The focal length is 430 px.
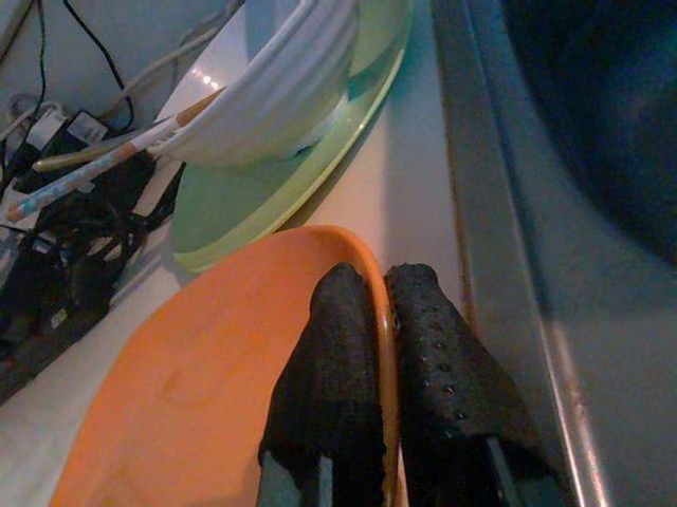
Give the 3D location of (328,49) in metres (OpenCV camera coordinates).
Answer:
(-0.005, -0.099, 0.200)

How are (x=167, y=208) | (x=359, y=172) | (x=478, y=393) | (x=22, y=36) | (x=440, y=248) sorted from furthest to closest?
(x=22, y=36), (x=167, y=208), (x=359, y=172), (x=440, y=248), (x=478, y=393)

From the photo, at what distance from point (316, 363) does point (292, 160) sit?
0.644ft

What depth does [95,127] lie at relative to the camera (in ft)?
1.667

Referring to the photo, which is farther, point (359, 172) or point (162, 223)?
point (162, 223)

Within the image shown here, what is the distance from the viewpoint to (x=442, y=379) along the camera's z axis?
63mm

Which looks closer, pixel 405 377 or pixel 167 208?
pixel 405 377

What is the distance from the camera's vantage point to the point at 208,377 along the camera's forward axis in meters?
0.192

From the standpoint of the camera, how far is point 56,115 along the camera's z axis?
0.493 m

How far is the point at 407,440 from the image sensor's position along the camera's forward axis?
6.5 centimetres

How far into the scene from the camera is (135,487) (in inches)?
7.43

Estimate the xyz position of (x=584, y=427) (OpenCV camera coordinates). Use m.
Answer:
(0.051, 0.035, 0.088)

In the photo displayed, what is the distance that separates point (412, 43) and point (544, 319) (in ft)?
0.632

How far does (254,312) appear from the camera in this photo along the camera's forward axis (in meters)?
0.180

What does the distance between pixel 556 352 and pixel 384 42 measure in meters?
0.200

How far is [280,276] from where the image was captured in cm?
16.8

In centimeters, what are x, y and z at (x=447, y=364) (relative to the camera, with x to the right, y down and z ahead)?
(1.7, 1.6, 6.5)

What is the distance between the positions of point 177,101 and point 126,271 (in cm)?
18.5

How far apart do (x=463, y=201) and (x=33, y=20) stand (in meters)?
0.542

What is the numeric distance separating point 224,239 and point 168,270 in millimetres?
96

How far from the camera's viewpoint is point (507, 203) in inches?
5.37

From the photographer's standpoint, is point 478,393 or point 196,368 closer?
point 478,393

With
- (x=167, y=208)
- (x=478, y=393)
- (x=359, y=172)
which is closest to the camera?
(x=478, y=393)
